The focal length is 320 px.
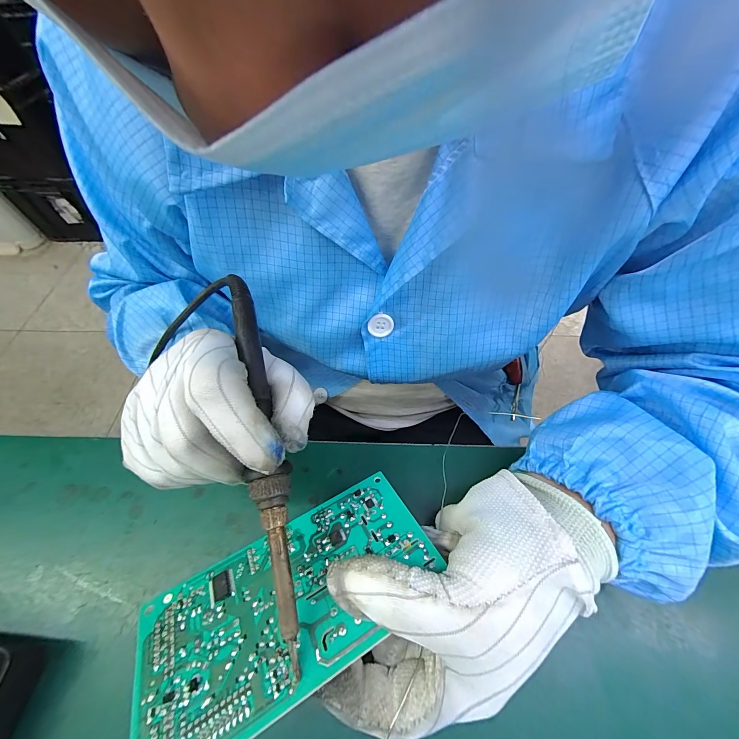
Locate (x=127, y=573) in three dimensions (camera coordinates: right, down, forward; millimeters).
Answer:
(-162, 137, 214)

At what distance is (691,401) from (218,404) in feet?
0.80

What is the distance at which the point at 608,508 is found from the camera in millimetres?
153

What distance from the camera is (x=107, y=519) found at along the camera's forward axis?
23.4 centimetres

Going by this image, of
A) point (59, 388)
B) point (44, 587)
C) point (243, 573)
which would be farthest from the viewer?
point (59, 388)

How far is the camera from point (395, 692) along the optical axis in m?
0.15

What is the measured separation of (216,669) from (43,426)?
139.4 cm

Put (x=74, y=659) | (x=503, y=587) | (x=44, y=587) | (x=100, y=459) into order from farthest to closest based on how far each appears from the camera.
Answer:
(x=100, y=459)
(x=44, y=587)
(x=74, y=659)
(x=503, y=587)

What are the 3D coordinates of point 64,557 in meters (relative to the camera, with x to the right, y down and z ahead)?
(-0.211, 0.130, 0.221)

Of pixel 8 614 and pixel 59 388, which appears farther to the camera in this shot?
pixel 59 388

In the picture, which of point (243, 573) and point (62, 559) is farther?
point (62, 559)

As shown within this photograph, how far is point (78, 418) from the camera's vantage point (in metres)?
1.10

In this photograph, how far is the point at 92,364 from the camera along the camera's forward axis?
1.28 meters

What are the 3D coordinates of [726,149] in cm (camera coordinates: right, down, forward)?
(14.9, -9.2, 13.3)

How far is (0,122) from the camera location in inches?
46.48

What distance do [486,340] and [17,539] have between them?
36.7 cm

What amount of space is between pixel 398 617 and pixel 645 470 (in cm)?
13.8

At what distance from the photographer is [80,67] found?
0.17 m

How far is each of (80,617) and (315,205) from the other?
29.6cm

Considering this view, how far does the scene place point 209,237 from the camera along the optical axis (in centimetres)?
20.2

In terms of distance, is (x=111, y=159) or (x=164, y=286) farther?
(x=164, y=286)

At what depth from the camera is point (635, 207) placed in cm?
15.2
